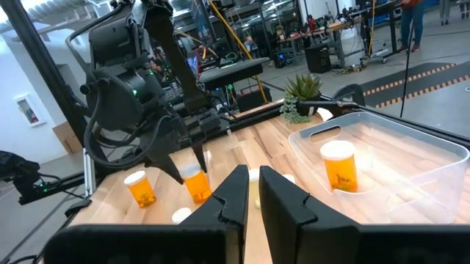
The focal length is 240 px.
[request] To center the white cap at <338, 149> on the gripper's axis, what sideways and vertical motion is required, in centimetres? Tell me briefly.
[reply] Go 14.3 cm to the right and 8.9 cm down.
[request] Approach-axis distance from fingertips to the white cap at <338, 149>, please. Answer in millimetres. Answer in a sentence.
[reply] In the gripper's forward direction, the gap from the tips to the white cap at <338, 149> measures 220 mm.
